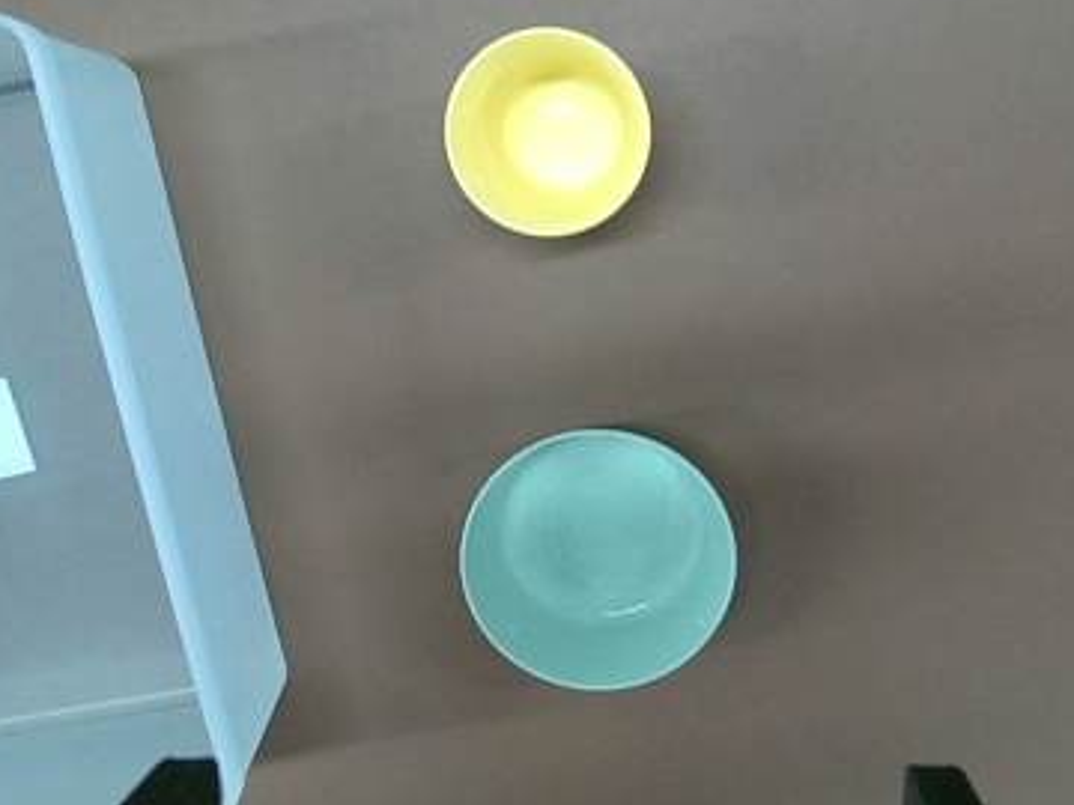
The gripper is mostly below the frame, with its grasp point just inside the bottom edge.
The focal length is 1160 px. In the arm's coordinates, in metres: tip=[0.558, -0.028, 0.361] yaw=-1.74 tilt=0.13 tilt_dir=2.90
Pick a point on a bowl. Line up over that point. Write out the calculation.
Bowl: at (595, 544)
Going straight down, the gripper lands at: (626, 311)
Offset right in the picture ≈ -0.017 m
Offset up in the picture ≈ -0.110 m
Picture right, in the arm's axes = (cos(yaw), sin(yaw)) = (cos(-1.74), sin(-1.74)) = (-0.168, -0.986)
Picture up, in the arm's axes = (-sin(yaw), cos(yaw)) = (0.986, -0.168)
Move = offset right × picture right + offset up × picture up = -0.017 × (-0.168, -0.986) + (-0.110) × (0.986, -0.168) = (-0.106, 0.035) m
New position = tip + move = (0.558, -0.028) + (-0.106, 0.035) = (0.452, 0.007) m
Length of the move = √((-0.106)² + 0.035²) = 0.112 m
Lined up before the move (within 0.02 m)? 0.112 ≥ 0.02, so no
